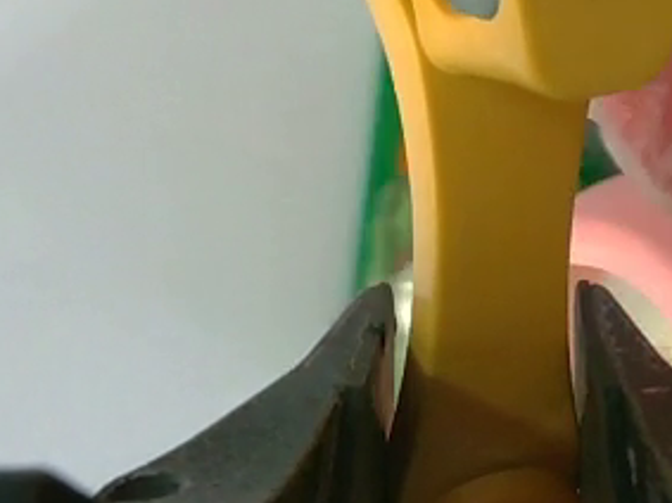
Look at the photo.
The depth of the surface at (661, 376) is 0.103 meters.
Between the surface at (566, 131) and the surface at (167, 155), the object deeper in the scene is the surface at (167, 155).
The range from the camera to the surface at (357, 316) is 0.130 meters.
The surface at (219, 153) sits 0.682 meters from the camera.
